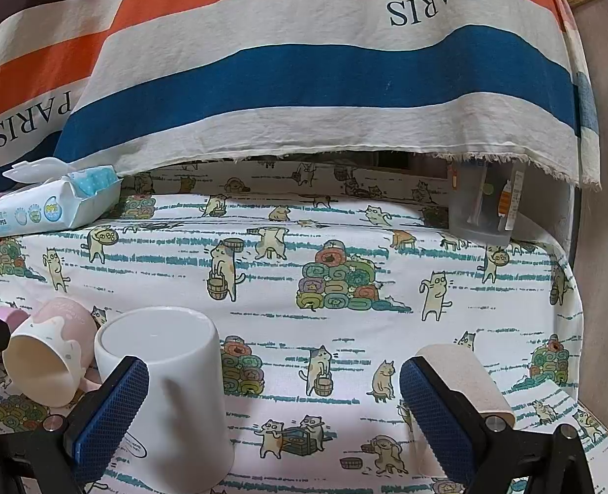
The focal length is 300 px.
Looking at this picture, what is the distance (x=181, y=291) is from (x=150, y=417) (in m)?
0.14

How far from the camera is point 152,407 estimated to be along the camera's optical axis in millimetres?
122

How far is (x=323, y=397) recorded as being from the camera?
0.26 metres

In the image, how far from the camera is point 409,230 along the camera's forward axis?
28.9 cm

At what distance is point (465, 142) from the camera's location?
8.46 inches

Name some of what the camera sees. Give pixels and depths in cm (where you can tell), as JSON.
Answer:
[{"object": "beige cup", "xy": [461, 367], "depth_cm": 20.8}, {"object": "clear container", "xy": [482, 208]}]

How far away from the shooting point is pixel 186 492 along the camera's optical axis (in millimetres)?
137

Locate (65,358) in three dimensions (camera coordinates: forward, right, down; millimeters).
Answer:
(178, -195, 90)

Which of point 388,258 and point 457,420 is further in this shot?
point 388,258

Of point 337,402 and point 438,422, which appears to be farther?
point 337,402

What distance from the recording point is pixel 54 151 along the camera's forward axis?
29.3cm

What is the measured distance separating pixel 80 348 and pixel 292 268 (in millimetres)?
210

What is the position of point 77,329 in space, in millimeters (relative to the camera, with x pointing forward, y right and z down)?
(217, -211, 75)

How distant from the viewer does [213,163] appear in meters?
0.38

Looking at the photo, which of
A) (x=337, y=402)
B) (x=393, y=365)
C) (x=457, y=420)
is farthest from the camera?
(x=393, y=365)

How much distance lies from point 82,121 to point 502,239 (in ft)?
1.61

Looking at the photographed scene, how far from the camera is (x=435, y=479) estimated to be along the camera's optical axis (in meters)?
0.16

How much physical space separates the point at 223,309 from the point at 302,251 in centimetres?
8.8
